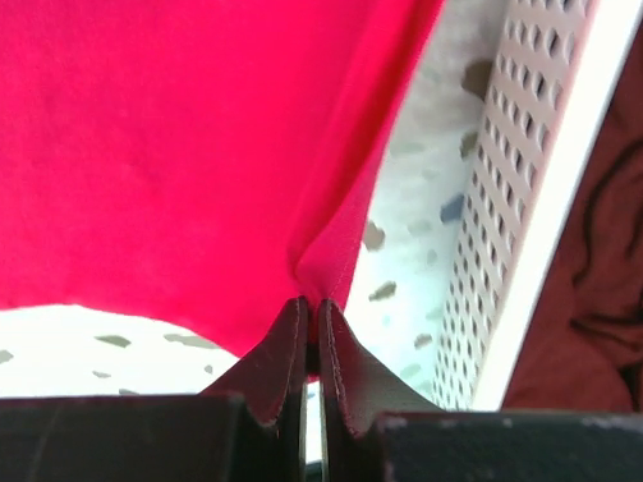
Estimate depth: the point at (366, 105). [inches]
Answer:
approximately 6.9 inches
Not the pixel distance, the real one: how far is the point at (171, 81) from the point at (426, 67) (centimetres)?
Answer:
approximately 9.3 centimetres
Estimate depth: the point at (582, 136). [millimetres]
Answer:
approximately 115 millimetres
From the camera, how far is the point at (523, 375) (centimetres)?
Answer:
approximately 23.8 centimetres
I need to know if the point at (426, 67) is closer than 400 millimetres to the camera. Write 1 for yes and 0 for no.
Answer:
1
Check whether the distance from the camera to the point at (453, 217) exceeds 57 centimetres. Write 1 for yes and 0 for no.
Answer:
0
